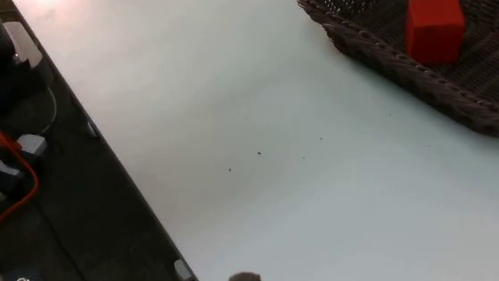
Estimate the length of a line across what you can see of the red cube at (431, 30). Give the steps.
Actual span ~ 5.5 cm
Edge pixels: (407, 30), (464, 30)
Span in the image = 464 - 407 = 57 px
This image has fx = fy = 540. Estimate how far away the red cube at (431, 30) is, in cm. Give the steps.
Distance from the camera = focal length * actual span / span in the image = 540 * 5.5 / 57 = 52.1 cm
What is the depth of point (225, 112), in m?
0.576
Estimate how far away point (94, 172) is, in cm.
173.2
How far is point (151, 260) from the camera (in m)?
1.495
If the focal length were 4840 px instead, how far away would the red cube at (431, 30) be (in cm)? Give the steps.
Distance from the camera = focal length * actual span / span in the image = 4840 * 5.5 / 57 = 467.0 cm
